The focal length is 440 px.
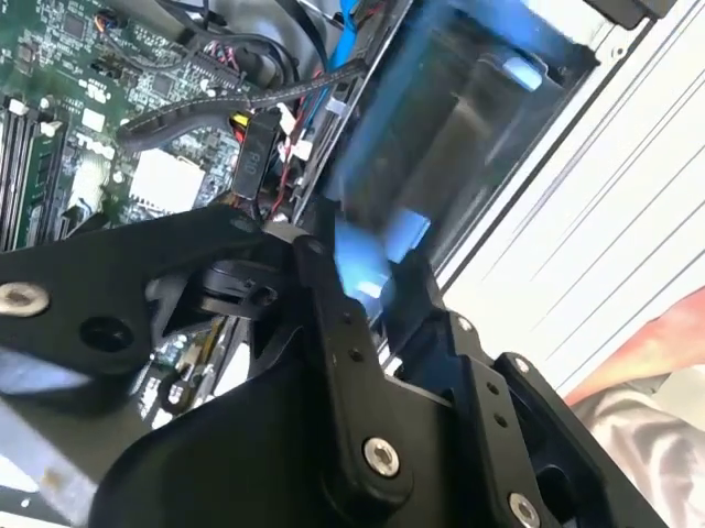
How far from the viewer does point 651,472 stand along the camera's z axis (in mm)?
609

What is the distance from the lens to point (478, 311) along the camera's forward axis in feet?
1.35

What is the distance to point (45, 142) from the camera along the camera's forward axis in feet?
0.97

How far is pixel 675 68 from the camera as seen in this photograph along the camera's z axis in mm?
298

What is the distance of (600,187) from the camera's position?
1.133 ft

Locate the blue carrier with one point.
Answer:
(368, 248)

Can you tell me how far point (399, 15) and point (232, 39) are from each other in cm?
15.3

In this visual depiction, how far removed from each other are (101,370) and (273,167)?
0.23 metres

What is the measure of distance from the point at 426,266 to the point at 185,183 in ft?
0.77

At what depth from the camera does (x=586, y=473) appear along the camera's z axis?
0.295 ft

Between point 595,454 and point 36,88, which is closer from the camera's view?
point 595,454

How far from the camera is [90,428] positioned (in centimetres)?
6.3

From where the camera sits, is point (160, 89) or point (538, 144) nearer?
point (538, 144)

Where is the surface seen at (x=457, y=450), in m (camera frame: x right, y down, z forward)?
(0.021, 0.037, 0.084)

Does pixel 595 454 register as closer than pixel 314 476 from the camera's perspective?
No

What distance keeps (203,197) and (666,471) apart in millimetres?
705

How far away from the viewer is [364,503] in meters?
0.06

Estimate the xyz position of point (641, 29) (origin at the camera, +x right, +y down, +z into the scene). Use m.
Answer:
(0.097, -0.078, 0.144)
